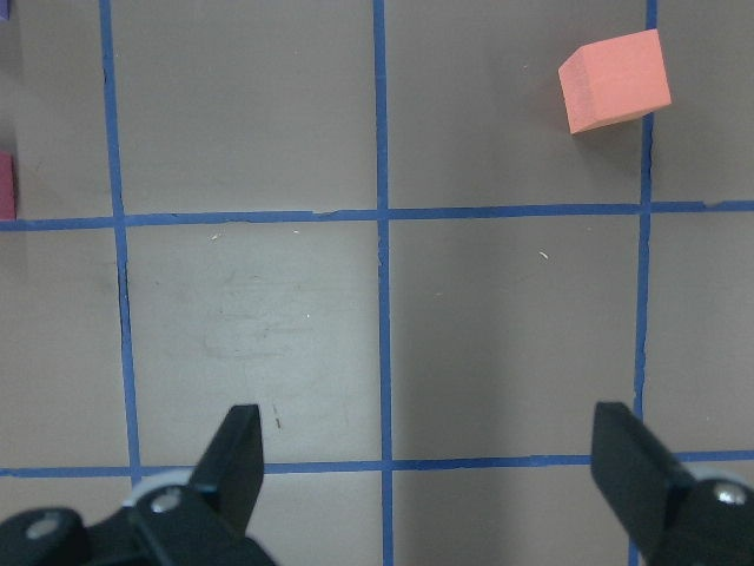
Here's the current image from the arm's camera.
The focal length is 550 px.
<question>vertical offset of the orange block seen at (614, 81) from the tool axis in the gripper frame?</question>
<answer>up: 135 millimeters</answer>
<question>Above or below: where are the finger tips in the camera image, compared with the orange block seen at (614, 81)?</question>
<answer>below</answer>
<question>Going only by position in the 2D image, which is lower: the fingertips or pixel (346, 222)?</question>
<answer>the fingertips</answer>
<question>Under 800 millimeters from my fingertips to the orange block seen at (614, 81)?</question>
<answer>yes</answer>
